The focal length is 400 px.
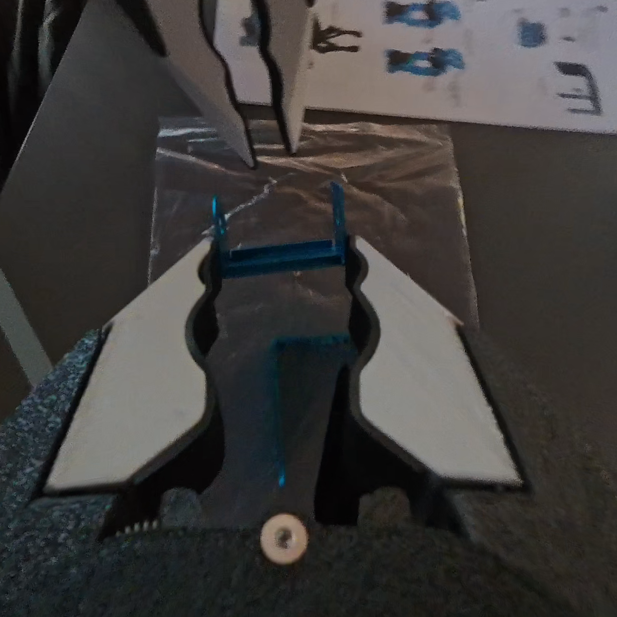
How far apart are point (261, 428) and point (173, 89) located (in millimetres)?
201

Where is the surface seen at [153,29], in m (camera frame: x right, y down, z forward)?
(-0.064, -0.115, 0.155)

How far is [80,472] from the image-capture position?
6.3 centimetres

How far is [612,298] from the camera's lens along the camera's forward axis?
23.8 centimetres

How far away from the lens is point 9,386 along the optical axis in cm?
18.8

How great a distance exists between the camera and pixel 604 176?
255 mm

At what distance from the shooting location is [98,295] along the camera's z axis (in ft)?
0.661

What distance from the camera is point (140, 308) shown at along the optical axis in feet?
0.317

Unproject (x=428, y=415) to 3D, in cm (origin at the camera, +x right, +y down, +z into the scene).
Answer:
(2.1, 1.9, 7.5)

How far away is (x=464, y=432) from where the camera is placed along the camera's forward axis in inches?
2.84

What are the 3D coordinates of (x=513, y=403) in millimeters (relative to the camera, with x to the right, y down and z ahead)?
(37, 17, 77)

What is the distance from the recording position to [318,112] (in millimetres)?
240

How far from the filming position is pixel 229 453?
195mm

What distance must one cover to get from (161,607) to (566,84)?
1.119ft
